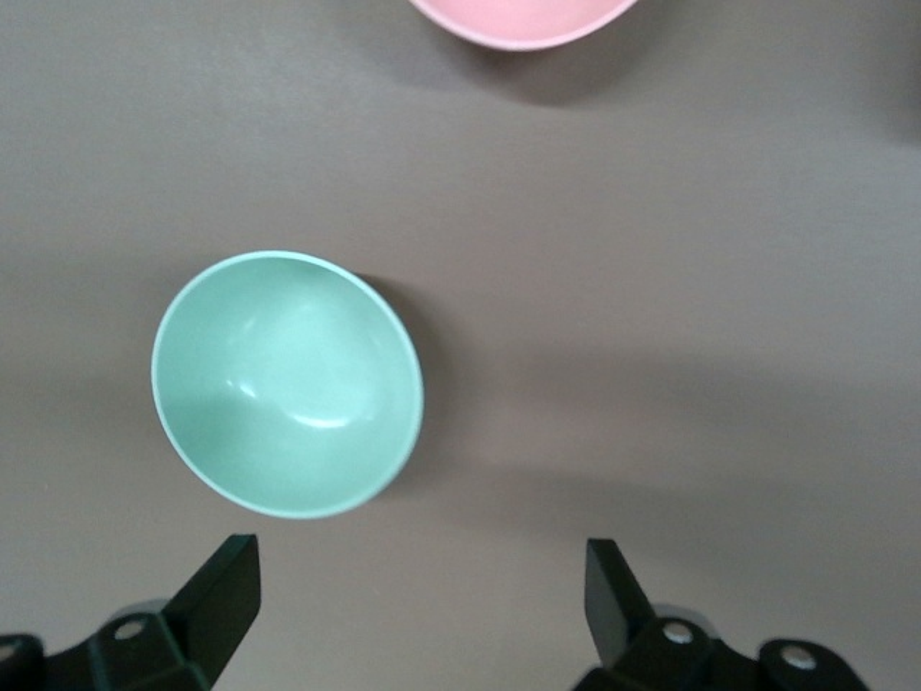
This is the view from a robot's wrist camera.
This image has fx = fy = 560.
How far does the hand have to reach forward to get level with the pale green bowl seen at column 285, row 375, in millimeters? 162 mm more.
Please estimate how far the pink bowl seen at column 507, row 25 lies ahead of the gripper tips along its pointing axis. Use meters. Looks like 0.121 m.
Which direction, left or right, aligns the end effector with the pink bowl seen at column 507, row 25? Confirmed: right.
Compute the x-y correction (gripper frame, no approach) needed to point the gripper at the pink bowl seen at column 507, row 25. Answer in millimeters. Move 32 mm right and 199 mm up.
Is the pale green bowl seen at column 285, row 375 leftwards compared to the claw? yes
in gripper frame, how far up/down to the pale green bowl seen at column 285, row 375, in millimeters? Shift 26 mm up.
